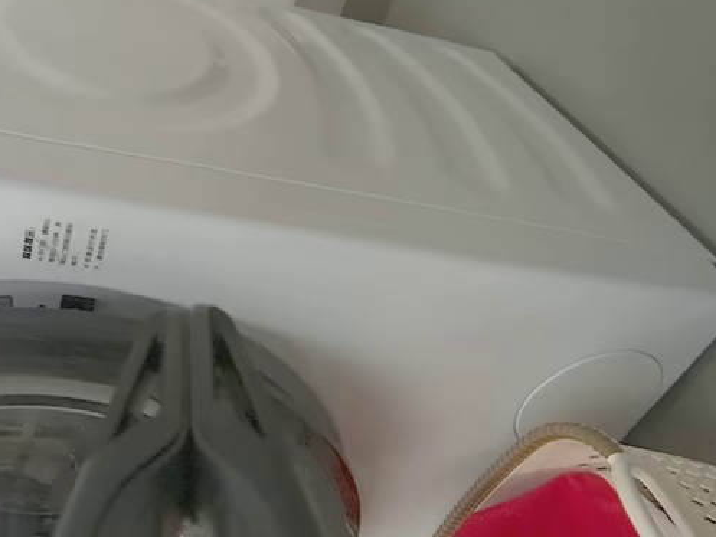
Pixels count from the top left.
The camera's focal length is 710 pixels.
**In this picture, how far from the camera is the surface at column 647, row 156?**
Approximately 71.8 centimeters.

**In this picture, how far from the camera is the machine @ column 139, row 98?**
Approximately 49.8 centimeters.

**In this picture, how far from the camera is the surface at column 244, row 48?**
Approximately 66.2 centimeters.

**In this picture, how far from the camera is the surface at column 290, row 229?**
Approximately 43.2 centimeters.

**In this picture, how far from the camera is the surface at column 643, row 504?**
Approximately 46.2 centimeters.

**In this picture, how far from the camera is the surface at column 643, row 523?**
Approximately 45.2 centimeters.

